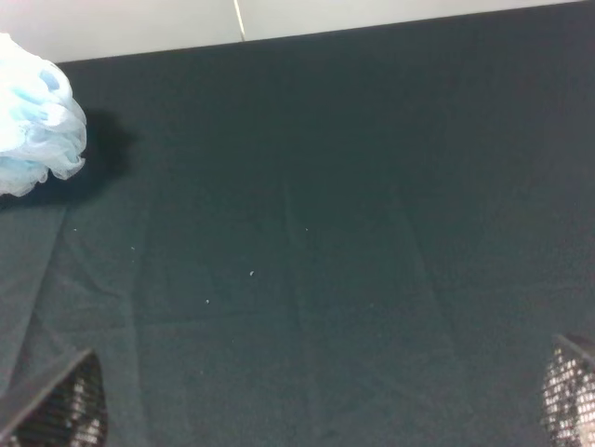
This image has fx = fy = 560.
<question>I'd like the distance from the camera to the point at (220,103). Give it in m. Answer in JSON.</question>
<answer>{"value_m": 0.589}</answer>
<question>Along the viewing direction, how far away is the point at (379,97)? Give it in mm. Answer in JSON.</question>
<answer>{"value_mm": 569}</answer>
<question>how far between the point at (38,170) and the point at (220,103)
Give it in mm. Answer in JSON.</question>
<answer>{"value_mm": 187}</answer>
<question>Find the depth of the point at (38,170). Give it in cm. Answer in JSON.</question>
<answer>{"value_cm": 51.1}</answer>
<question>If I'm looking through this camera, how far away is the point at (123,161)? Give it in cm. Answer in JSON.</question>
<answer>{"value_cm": 54.6}</answer>
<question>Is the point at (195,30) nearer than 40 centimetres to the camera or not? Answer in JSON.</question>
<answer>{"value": false}</answer>
